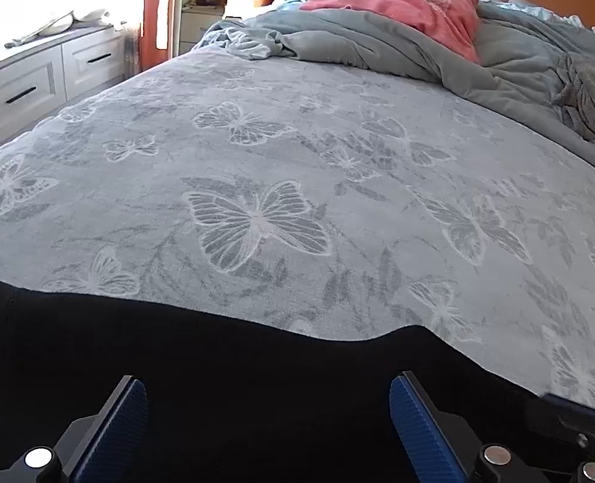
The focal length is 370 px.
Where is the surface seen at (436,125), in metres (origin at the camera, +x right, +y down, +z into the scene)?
(0.271, -0.230, 0.674)

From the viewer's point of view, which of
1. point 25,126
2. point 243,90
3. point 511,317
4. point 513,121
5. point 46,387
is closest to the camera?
point 46,387

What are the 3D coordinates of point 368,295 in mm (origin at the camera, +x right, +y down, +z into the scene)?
(56, 42, 288)

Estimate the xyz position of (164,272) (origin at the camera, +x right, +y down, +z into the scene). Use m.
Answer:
(-0.098, 0.022, 0.264)

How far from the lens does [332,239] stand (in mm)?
330

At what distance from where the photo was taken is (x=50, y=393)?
0.153 metres

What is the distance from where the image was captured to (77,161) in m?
0.358

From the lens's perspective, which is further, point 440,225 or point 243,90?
point 243,90

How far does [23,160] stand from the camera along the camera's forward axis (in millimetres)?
347

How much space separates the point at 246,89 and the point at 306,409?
0.546 meters

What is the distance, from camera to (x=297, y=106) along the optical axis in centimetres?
57.2

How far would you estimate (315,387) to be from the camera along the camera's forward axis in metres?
0.191

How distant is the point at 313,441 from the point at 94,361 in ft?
0.405

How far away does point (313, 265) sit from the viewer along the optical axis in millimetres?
301

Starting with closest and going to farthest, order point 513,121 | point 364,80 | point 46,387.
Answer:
point 46,387 < point 364,80 < point 513,121

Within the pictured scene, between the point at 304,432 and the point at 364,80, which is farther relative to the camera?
the point at 364,80

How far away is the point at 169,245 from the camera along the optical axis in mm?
286

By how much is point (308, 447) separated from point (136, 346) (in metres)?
0.106

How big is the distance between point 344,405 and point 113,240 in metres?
0.217

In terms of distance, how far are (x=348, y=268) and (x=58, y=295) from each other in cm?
21.8

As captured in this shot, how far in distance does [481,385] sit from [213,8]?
79.83 inches

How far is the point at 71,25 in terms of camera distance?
1.215 metres
